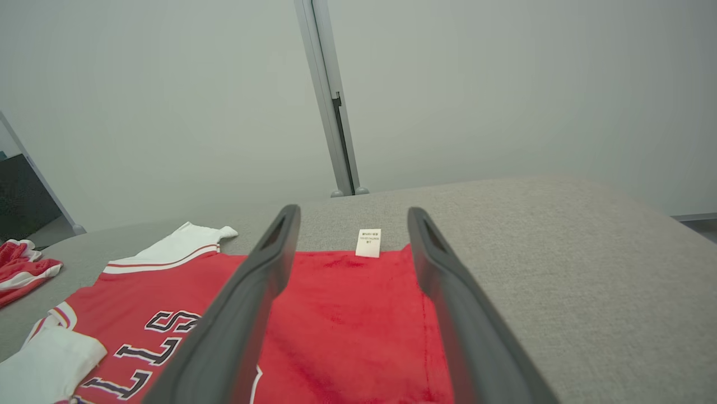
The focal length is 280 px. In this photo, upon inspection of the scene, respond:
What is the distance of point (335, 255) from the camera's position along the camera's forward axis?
0.299 metres

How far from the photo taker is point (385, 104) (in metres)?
0.655

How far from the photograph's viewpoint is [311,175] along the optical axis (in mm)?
761

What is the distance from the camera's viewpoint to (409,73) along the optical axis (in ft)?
2.023

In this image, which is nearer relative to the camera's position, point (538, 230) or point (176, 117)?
point (538, 230)

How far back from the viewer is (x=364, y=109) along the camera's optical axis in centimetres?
66.7

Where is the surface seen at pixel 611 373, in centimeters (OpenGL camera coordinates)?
(16.5, -11.3, -16.6)

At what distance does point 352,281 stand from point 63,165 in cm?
111.2

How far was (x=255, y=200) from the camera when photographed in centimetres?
81.6

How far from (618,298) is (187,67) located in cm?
86.9

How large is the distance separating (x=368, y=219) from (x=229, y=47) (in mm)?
555

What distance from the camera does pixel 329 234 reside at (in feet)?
1.166

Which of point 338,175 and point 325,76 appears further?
point 338,175

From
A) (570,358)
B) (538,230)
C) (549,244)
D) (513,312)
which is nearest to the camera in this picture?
(570,358)

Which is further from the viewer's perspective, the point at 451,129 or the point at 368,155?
the point at 368,155

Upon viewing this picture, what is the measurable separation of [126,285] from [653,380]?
1.635 ft

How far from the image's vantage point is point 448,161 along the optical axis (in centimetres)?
70.3

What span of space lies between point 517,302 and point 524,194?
0.205 m

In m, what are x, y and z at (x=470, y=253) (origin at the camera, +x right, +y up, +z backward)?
(0.118, -0.056, -0.282)

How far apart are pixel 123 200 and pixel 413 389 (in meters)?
1.074

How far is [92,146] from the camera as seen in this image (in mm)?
793

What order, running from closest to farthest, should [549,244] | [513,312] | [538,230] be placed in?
[513,312]
[549,244]
[538,230]

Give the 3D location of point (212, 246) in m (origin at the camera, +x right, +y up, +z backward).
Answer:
(-0.187, -0.062, -0.353)
